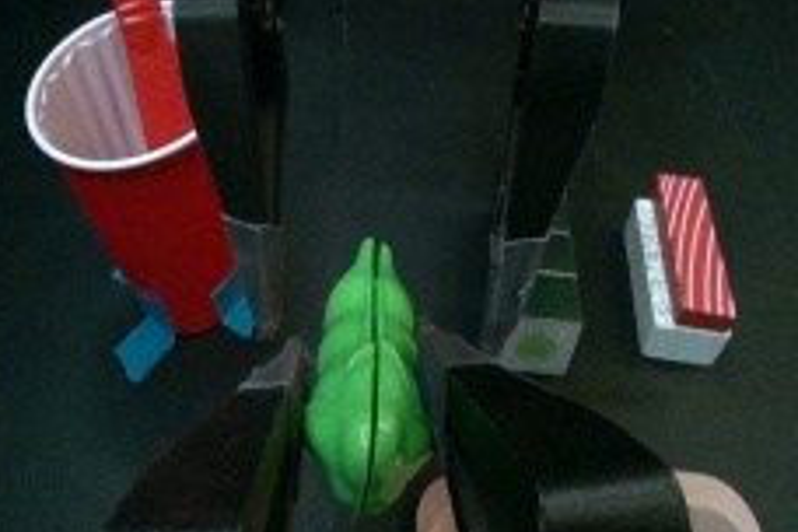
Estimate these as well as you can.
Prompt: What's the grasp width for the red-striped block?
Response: 34 mm

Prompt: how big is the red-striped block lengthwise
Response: 91 mm

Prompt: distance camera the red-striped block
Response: 333 mm

